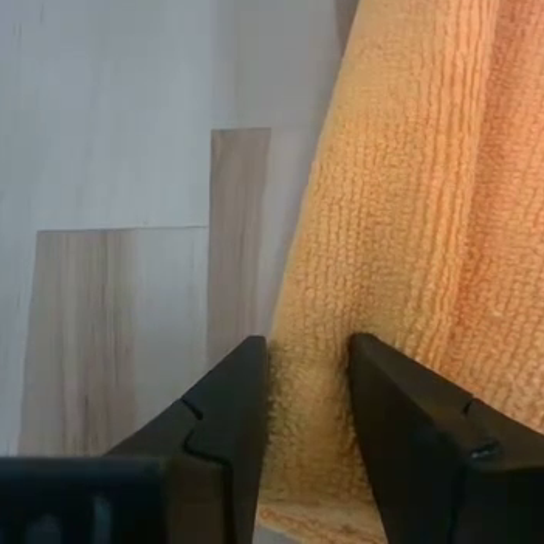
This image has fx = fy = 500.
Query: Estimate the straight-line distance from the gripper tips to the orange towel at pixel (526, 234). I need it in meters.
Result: 0.054
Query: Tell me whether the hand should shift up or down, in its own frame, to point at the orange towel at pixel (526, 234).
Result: up
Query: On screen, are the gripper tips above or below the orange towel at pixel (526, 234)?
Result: below
